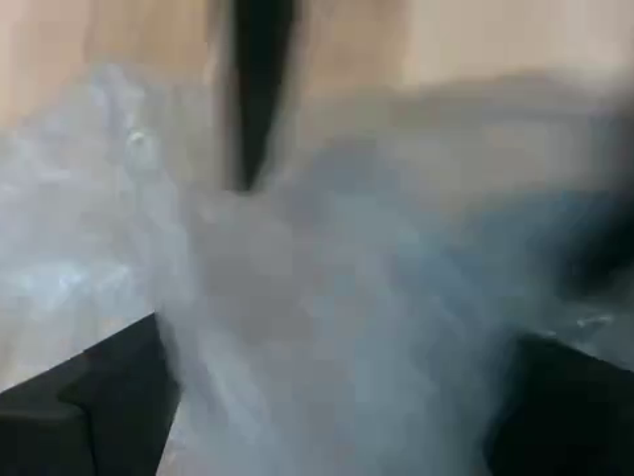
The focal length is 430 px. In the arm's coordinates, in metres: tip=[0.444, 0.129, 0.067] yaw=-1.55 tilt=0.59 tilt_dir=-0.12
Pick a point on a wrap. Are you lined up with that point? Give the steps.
Wrap: at (284, 265)
Spot straight below the gripper: (283, 322)
Gap right in the picture ≈ 0.000 m
Gap up in the picture ≈ 0.023 m
Picture right, in the arm's axes = (cos(yaw), sin(yaw)) = (cos(-1.55), sin(-1.55)) = (0.021, -1.000)
Picture up, in the arm's axes = (-sin(yaw), cos(yaw)) = (1.000, 0.021)
Move = gap right * picture right + gap up * picture up = 0.000 * (0.021, -1.000) + 0.023 * (1.000, 0.021) = (0.023, 0.000) m
Target = tip + move = (0.444, 0.129) + (0.023, 0.000) = (0.467, 0.129) m
Length of the move = sqrt(0.023^2 + 0.000^2) = 0.023 m
Lined up (within 0.02 m)? 0.023 >= 0.02, so no
